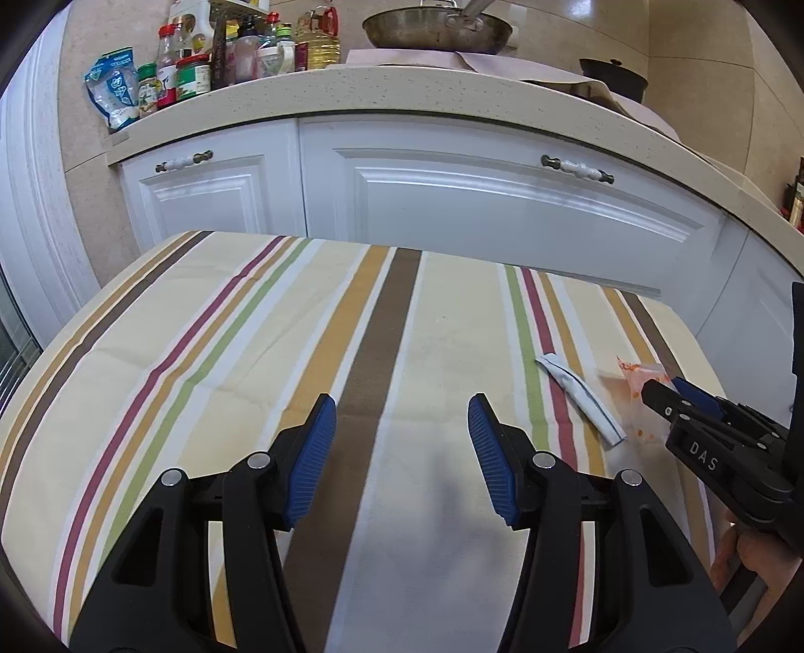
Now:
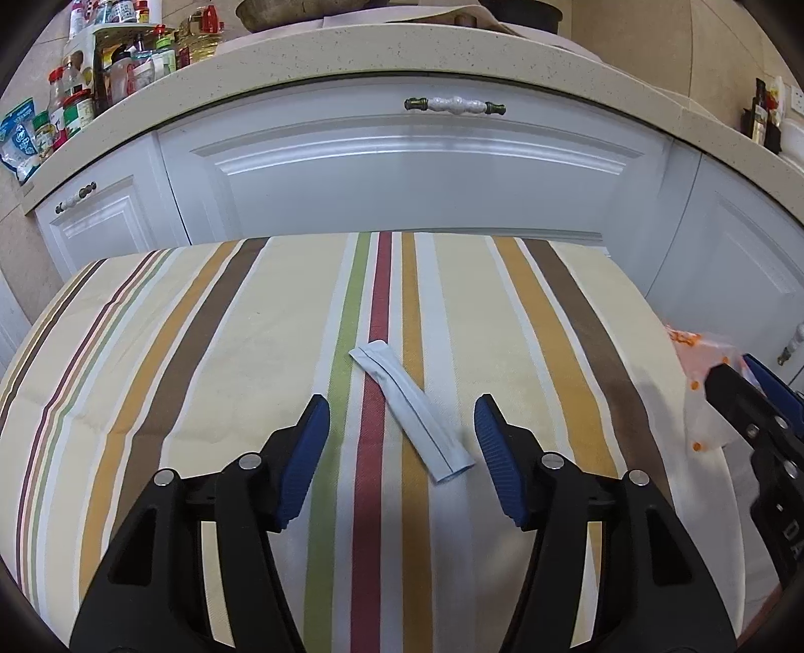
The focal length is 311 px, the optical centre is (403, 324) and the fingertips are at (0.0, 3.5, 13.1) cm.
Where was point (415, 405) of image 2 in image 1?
[597, 400]
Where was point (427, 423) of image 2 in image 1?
[605, 412]
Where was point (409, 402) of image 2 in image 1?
[592, 398]
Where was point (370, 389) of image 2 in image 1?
[554, 387]
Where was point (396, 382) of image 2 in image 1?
[576, 383]
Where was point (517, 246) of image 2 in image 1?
[617, 296]
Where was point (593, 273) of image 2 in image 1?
[668, 324]
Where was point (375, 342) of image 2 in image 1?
[549, 354]
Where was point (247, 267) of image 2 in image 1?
[413, 274]
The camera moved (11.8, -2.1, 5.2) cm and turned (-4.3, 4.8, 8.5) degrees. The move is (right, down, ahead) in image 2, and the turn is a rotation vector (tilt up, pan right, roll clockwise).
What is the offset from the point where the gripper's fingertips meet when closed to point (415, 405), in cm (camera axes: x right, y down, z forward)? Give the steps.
In image 1: (597, 400)
Lens distortion: too large to triangulate
Estimated depth ≈ 15.0 cm
Right of the camera = (x - centre x) * depth / focal length = (415 - 403) * 15.0 / 311 = 0.6 cm
Down from the camera = (y - centre y) * depth / focal length = (405 - 324) * 15.0 / 311 = 3.9 cm
From the fingertips = (right, down, depth) - fingertips = (0.6, 3.9, 15.0) - (0.0, 3.5, 13.1) = (0.6, 0.4, 1.9) cm
Between the fingers? no
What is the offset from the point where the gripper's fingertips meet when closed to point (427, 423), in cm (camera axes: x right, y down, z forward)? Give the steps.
In image 1: (605, 412)
Lens distortion: too large to triangulate
Estimated depth ≈ 14.2 cm
Right of the camera ≈ 1.1 cm
Down from the camera ≈ 4.7 cm
From the fingertips = (right, down, depth) - fingertips = (1.1, 4.7, 14.2) - (0.0, 3.5, 13.1) = (1.1, 1.2, 1.1) cm
Between the fingers? maybe
